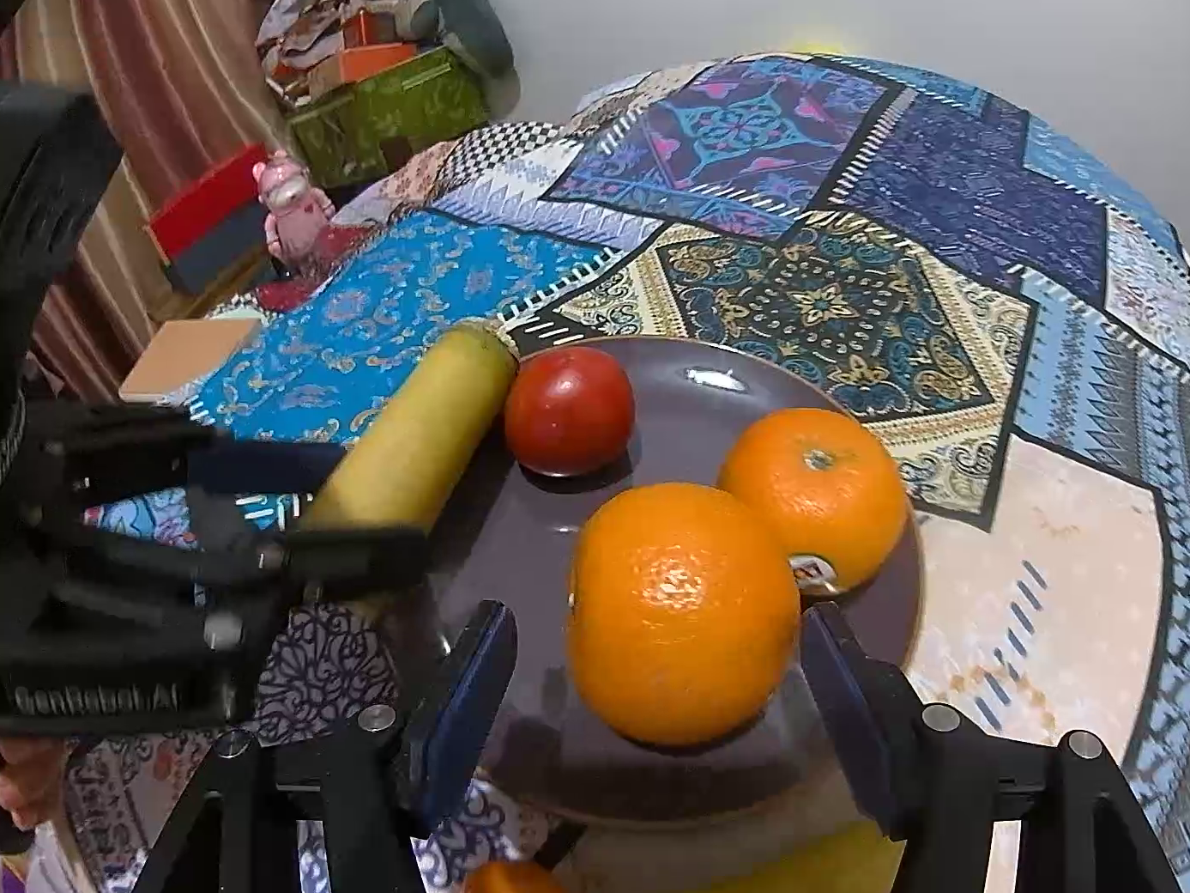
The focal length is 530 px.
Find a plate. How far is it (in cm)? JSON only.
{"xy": [688, 396], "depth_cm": 22.0}
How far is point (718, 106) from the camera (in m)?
0.375
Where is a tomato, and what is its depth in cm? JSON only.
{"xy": [570, 410], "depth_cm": 17.7}
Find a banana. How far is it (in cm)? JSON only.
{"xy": [413, 447], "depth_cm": 15.3}
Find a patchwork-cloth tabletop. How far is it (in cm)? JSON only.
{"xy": [851, 301], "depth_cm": 26.1}
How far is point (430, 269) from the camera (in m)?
0.308
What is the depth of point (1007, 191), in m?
0.295
